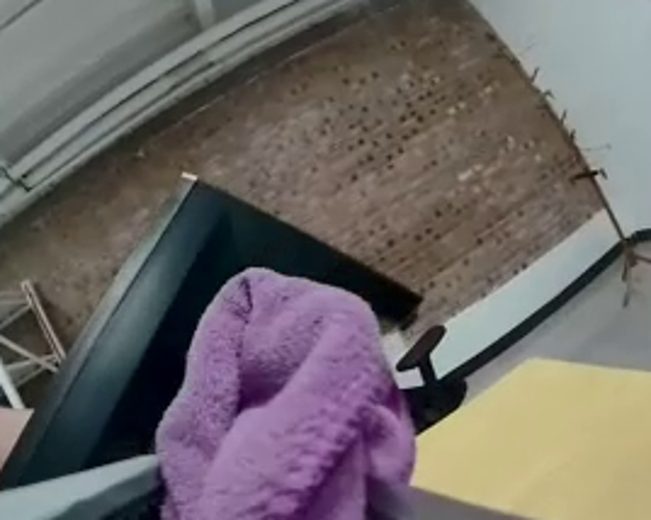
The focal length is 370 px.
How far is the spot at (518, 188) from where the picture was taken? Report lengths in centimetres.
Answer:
I'd estimate 237.1 cm.
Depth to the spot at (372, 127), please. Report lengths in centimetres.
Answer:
Estimated at 228.8 cm.
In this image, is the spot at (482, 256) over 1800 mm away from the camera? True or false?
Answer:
true
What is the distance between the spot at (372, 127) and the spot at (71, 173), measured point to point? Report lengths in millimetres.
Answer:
That's roughly 1960 mm.
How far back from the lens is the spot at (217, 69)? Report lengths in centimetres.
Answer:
Somewhere near 209.0 cm.
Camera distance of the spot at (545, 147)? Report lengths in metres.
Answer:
It's 2.433 m away.
